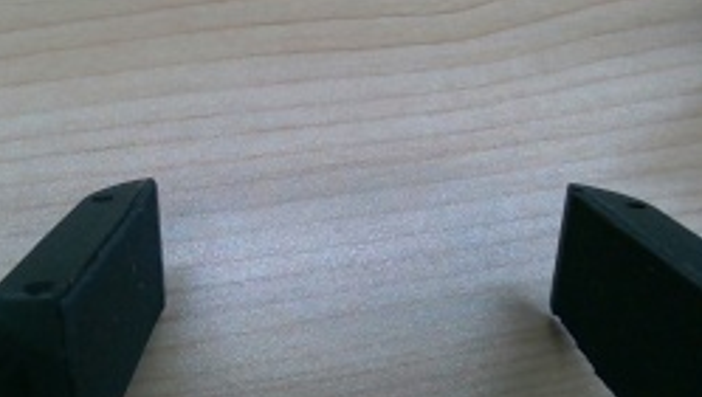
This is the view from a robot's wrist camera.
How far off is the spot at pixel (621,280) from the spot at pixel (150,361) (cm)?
The distance is about 7.3 centimetres.
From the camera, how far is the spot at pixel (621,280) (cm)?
Estimated at 8.3 centimetres.
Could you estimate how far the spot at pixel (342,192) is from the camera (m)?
It's about 0.121 metres away.
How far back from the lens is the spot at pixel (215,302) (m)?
Maybe 0.107 metres.
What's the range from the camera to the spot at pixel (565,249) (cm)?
The camera is 9.5 centimetres from the spot at pixel (565,249).
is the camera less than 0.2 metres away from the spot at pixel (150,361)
yes
